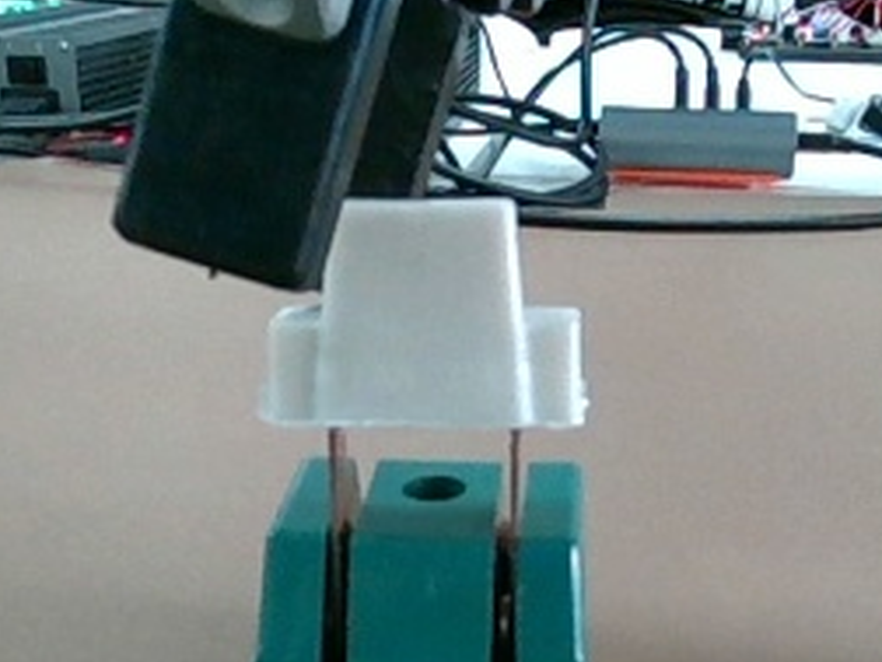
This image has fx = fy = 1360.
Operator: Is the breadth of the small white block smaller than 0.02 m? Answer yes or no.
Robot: No.
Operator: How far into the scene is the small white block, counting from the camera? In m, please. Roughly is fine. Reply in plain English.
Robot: Along the camera's viewing axis, the small white block is 0.17 m out.
